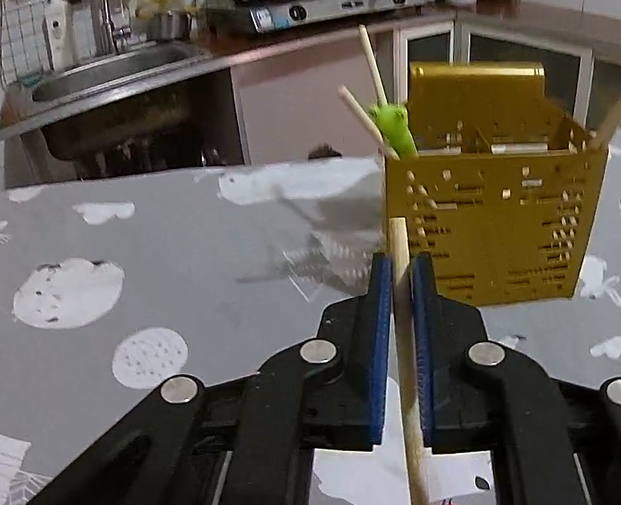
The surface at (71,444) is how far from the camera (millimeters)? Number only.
252
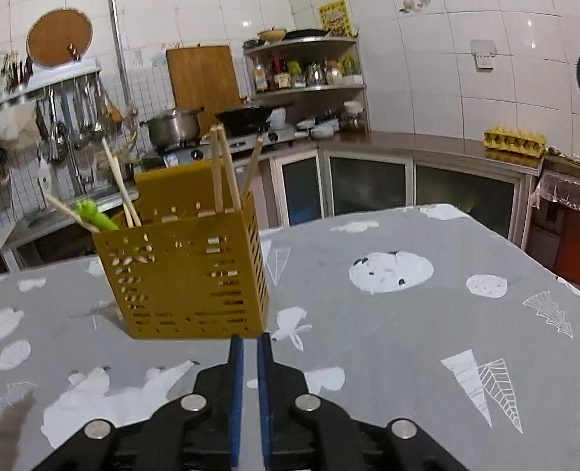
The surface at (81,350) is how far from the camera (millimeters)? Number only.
278
